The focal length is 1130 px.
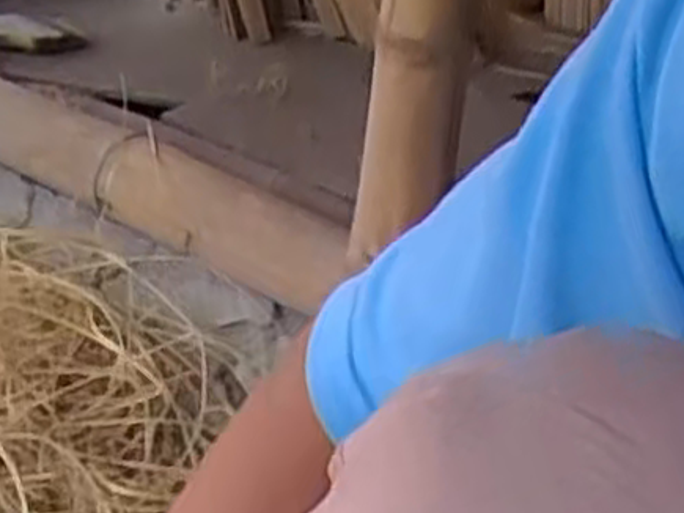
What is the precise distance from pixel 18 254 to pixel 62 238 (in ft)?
0.128

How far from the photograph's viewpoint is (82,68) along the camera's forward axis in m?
1.175

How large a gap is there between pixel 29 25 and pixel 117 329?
0.457 meters

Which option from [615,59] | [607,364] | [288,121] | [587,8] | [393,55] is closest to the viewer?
[607,364]

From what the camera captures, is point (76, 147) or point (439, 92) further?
point (76, 147)

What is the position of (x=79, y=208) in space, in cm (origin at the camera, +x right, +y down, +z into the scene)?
(-23.6, -4.3, 101.5)

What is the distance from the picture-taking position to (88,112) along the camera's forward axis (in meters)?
1.070

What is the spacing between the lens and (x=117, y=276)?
0.997m

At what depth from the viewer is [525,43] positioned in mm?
1458

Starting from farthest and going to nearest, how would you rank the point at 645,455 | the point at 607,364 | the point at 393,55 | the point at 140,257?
the point at 140,257
the point at 393,55
the point at 607,364
the point at 645,455

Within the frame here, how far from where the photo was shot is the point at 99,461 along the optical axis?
85.8 cm

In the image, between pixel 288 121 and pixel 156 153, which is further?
pixel 288 121

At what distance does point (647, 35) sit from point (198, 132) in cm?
84.0

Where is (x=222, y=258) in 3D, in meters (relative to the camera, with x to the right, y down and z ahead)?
(-0.098, 0.002, 0.933)

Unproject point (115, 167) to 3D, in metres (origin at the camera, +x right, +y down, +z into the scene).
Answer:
(-0.201, -0.079, 1.003)

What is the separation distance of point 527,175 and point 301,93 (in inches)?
33.78

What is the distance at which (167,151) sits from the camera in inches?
39.25

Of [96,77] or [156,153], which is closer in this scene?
[156,153]

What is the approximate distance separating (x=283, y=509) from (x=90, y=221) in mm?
641

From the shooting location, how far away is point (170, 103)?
1.125m

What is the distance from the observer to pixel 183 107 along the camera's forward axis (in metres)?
1.115

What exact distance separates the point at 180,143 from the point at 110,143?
0.205 ft

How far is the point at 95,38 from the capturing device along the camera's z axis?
127.6 centimetres
